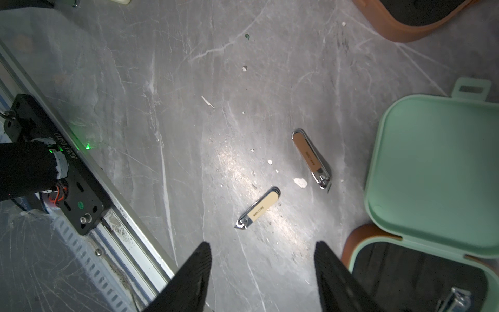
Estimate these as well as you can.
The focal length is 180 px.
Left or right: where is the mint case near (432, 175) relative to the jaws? Right
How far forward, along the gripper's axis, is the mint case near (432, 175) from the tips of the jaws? Approx. 6.4cm
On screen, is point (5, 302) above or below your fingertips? Below
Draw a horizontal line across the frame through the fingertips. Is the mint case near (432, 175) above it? Yes
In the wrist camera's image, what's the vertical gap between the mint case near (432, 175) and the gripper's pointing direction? 0.6cm up
